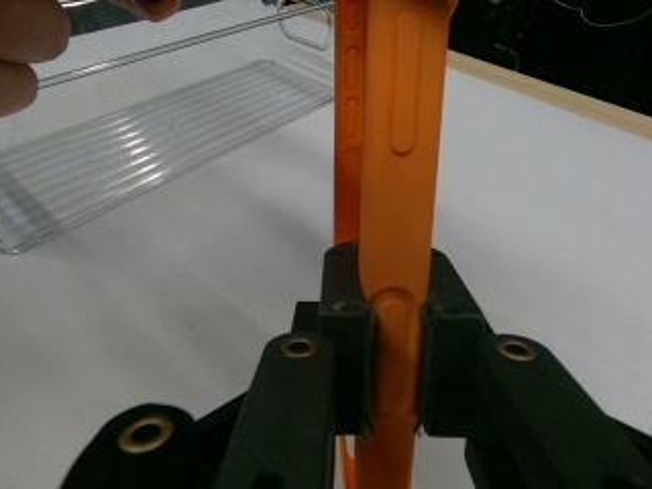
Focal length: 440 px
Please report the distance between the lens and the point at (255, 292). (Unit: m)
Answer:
0.204
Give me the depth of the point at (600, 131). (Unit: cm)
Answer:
32.6
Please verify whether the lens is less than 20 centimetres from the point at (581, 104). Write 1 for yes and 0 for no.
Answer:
0
